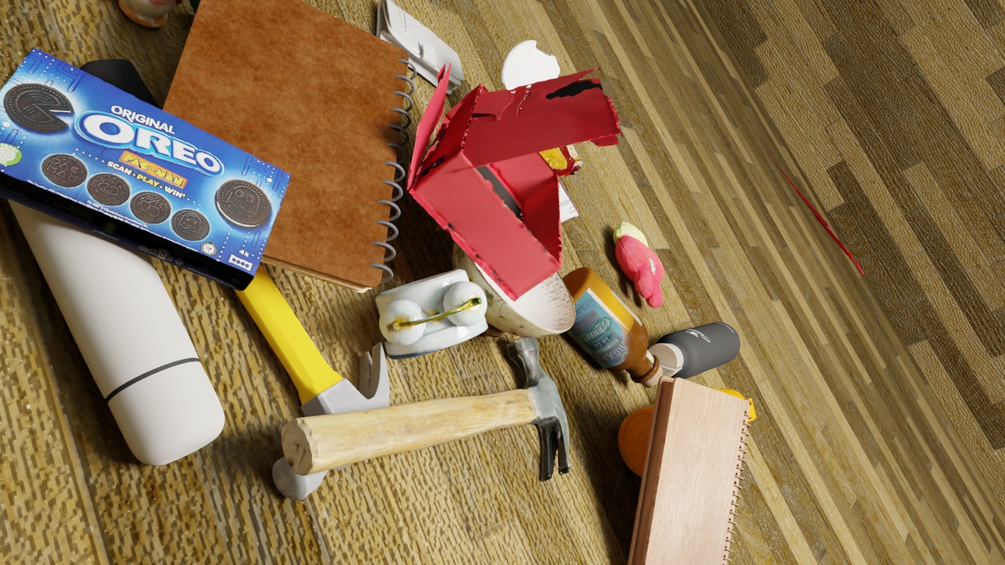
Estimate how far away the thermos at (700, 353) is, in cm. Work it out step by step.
Edge pixels: (659, 365), (738, 334)
Physical size parallel to the image plane ≈ 11.1 cm
Apparent size = √((738 - 659)² + (365 - 334)²) = 85 px
Focal length ≈ 720 px
Depth = focal length × physical size / apparent size = 720 × 11.1 / 85 = 94.0 cm
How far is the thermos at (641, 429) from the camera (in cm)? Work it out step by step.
Edge pixels: (623, 461), (750, 399)
Physical size parallel to the image plane ≈ 16.2 cm
Apparent size = √((750 - 623)² + (461 - 399)²) = 141 px
Depth = focal length × physical size / apparent size = 720 × 16.2 / 141 = 82.7 cm
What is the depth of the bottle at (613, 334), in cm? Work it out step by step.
Edge pixels: (563, 278), (658, 381)
Physical size parallel to the image plane ≈ 15.5 cm
Apparent size = √((658 - 563)² + (381 - 278)²) = 140 px
Depth = focal length × physical size / apparent size = 720 × 15.5 / 140 = 79.7 cm
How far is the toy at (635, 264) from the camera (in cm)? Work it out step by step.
Edge pixels: (615, 227), (662, 302)
Physical size parallel to the image plane ≈ 12.0 cm
Apparent size = √((662 - 615)² + (302 - 227)²) = 89 px
Depth = focal length × physical size / apparent size = 720 × 12.0 / 89 = 97.1 cm
